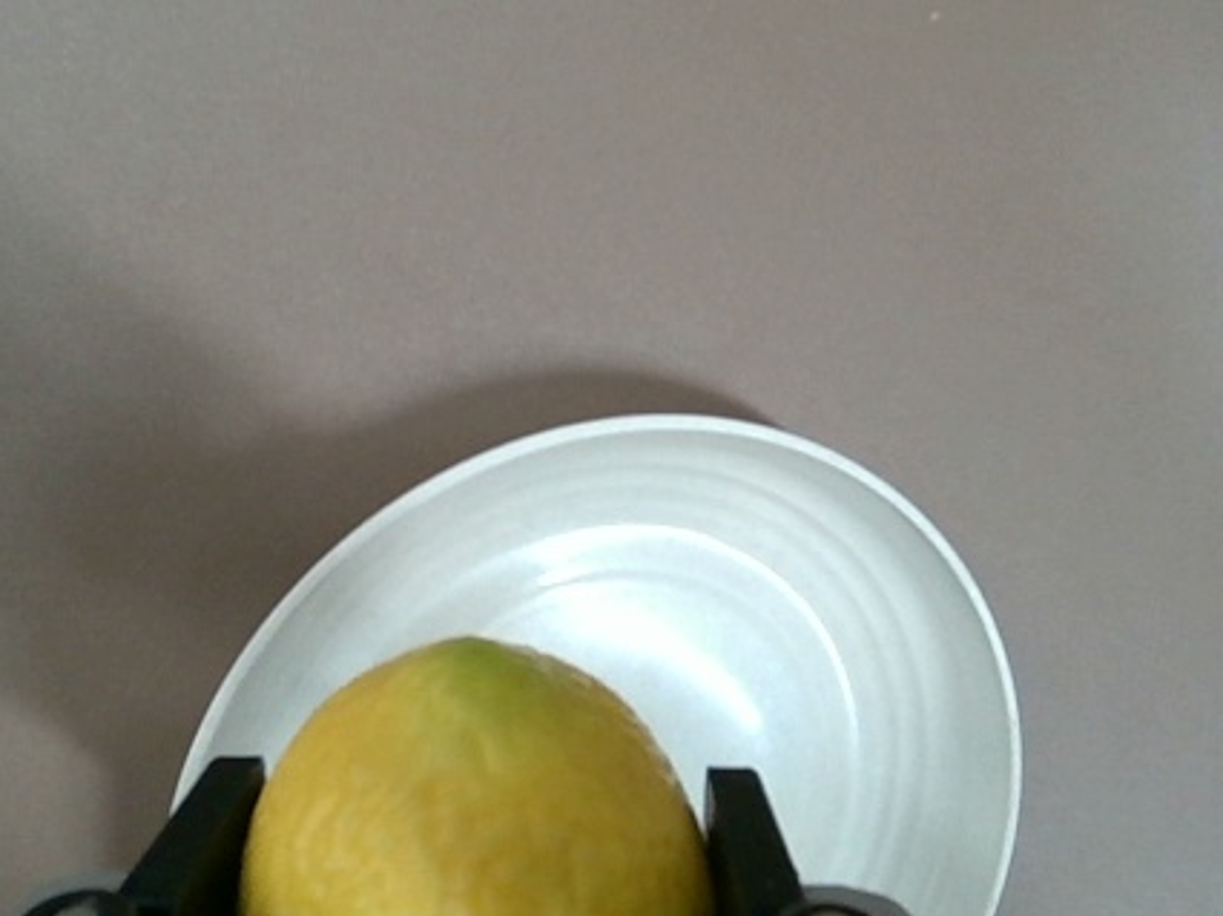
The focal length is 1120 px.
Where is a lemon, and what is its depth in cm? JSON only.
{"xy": [478, 888], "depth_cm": 12.1}
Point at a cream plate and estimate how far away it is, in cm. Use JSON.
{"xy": [790, 627], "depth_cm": 25.6}
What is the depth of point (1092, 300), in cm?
27.9
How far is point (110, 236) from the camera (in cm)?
21.0
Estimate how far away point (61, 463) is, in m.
0.21
